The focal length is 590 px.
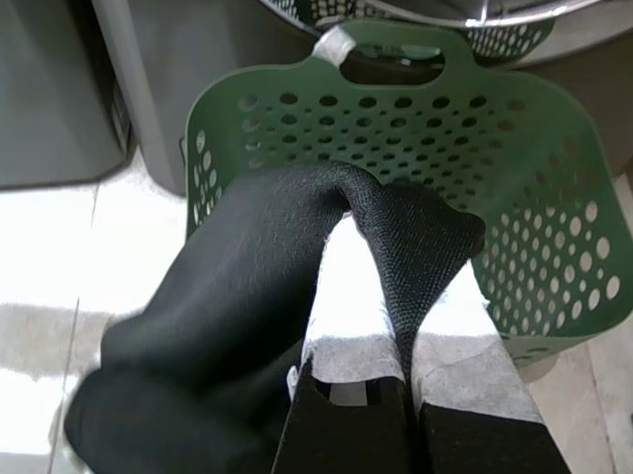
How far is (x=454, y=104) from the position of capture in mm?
609

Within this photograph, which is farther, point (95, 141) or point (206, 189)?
point (95, 141)

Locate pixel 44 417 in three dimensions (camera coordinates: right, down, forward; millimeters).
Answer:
(-313, 207, 691)

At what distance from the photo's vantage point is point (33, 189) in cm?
82.7

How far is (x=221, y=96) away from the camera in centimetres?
55.7

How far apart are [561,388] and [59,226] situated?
69.5 cm

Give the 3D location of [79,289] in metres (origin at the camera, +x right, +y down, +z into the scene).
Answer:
(-0.301, 0.067, 0.768)

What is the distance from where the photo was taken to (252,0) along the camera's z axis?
52.5 centimetres

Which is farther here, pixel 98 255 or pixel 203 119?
pixel 98 255

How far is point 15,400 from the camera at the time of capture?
69.8cm

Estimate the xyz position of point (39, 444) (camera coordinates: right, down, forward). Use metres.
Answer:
(-0.311, 0.234, 0.676)

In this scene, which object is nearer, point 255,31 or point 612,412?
point 255,31

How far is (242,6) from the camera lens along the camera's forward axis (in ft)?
1.752

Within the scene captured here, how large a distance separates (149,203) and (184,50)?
30.1cm

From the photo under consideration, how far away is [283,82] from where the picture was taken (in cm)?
56.8

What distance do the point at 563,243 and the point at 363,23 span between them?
0.977 feet

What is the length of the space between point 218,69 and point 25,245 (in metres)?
0.382

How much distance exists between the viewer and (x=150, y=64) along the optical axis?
0.607 m

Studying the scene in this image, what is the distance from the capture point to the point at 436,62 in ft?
1.836

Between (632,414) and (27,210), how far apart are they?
2.755ft

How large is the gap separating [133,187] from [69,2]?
0.965ft
